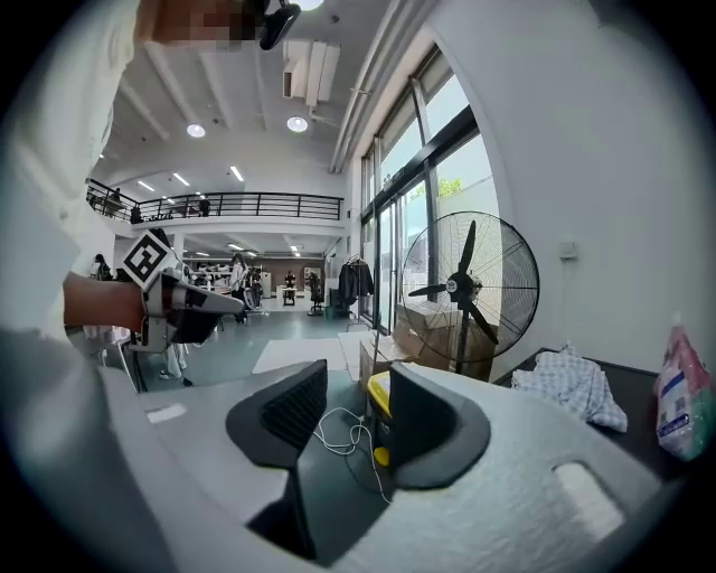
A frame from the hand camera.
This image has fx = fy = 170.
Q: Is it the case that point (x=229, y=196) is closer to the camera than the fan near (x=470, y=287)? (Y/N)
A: N
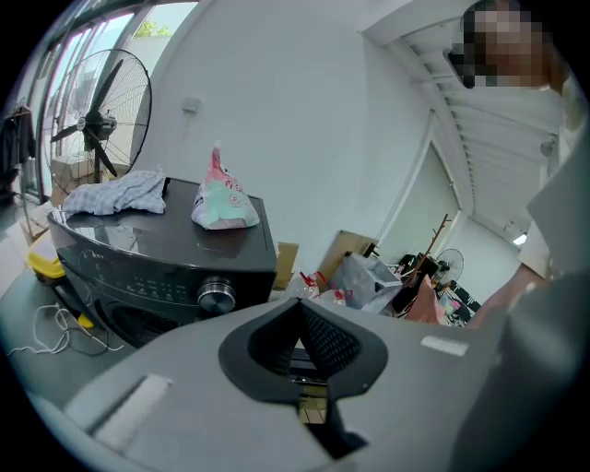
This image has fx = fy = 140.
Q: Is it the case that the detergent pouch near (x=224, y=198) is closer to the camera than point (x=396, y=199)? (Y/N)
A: Y
